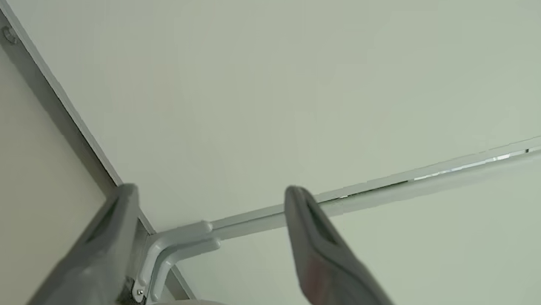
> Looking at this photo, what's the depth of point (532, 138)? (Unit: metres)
0.872 metres
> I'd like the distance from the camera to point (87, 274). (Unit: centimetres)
6.8 centimetres
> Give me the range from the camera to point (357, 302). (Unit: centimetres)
7.3 centimetres
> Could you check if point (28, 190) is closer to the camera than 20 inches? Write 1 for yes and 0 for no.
0
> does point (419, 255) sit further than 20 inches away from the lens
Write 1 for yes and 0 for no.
1
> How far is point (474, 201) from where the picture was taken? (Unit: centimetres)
95.3 centimetres
